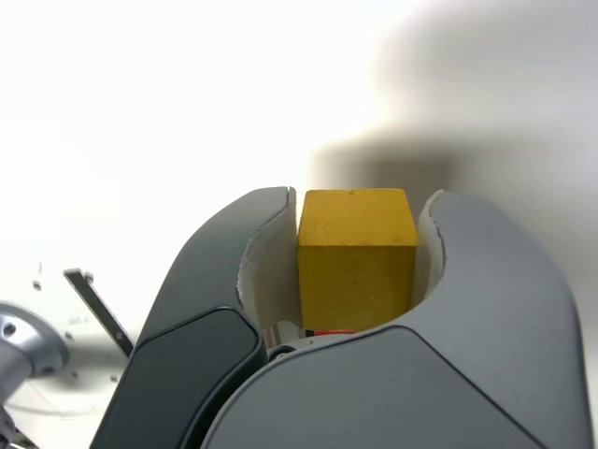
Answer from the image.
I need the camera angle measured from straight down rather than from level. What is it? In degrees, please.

33

